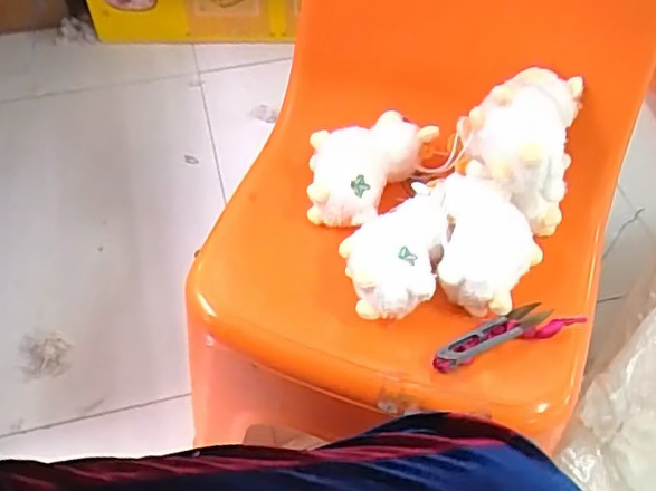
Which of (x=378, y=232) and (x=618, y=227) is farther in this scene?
(x=618, y=227)

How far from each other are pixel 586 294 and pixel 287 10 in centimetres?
73.5

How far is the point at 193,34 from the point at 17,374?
66.5 cm

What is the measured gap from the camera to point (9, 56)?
3.739 ft

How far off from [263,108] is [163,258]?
0.307m

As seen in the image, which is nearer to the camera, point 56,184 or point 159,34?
point 56,184

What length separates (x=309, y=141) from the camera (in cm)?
59.6

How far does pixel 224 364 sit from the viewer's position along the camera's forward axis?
53.8 cm

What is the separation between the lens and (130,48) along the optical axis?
1160 mm

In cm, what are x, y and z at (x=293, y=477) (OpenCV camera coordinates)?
(-1.8, 11.8, 33.6)

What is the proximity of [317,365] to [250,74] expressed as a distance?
2.558ft

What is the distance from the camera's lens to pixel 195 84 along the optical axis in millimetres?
1129

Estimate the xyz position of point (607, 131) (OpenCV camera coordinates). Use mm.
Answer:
(241, -99, 569)

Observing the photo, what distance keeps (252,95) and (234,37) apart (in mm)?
149

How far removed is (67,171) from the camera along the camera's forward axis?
103.0 cm

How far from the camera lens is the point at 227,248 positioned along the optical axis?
0.589 meters

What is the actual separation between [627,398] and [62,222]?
0.794 metres

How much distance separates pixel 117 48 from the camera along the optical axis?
3.797ft

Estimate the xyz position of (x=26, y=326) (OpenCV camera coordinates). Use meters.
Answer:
(-0.392, 0.105, 0.858)

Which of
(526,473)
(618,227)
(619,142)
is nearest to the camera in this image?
(526,473)

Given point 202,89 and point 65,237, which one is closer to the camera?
point 65,237

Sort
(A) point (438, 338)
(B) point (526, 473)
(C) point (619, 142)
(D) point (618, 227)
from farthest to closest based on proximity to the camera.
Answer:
(D) point (618, 227)
(C) point (619, 142)
(A) point (438, 338)
(B) point (526, 473)

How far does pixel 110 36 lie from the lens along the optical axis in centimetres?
118.0
